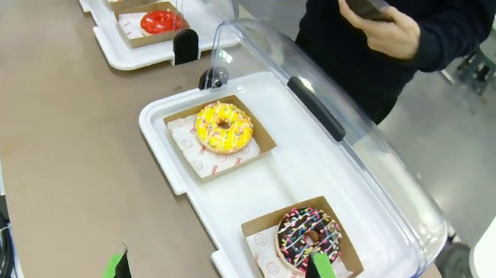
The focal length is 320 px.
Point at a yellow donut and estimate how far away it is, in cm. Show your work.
Location: (224, 129)
Edges: (203, 108), (242, 147)
Span in pixels = sqrt((242 - 203)^2 + (147 - 108)^2) = 55 px
True span: about 9.4 cm
Distance from the camera = focal length * true span / span in pixels = 320 * 9.4 / 55 = 54.7 cm
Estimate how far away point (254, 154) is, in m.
0.53
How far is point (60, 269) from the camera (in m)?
0.40
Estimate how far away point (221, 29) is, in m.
0.45
